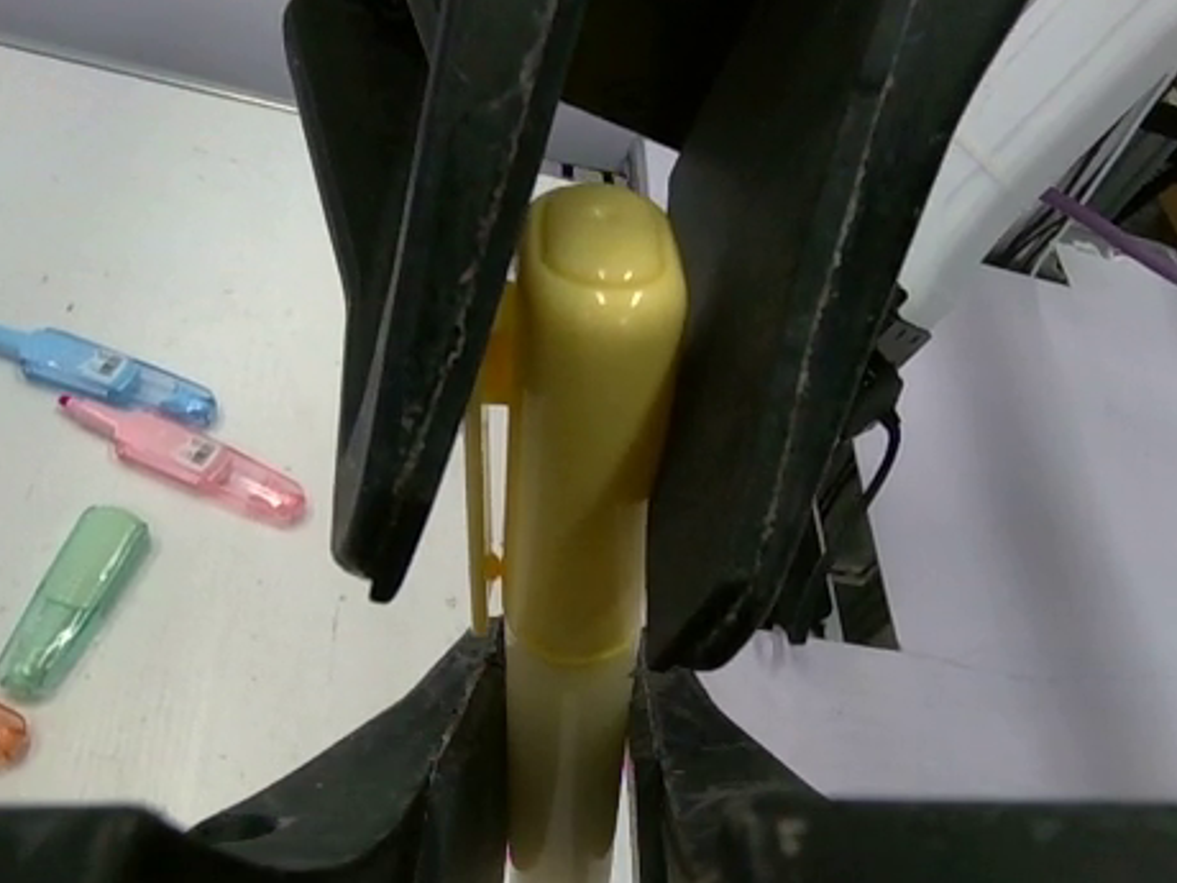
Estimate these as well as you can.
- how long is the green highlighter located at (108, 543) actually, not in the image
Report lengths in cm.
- 8.4 centimeters
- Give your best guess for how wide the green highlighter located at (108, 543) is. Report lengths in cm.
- 2.8 centimeters
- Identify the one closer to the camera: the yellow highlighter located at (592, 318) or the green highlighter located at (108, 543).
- The yellow highlighter
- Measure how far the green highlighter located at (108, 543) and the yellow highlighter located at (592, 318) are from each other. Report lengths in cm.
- 38.7 centimeters
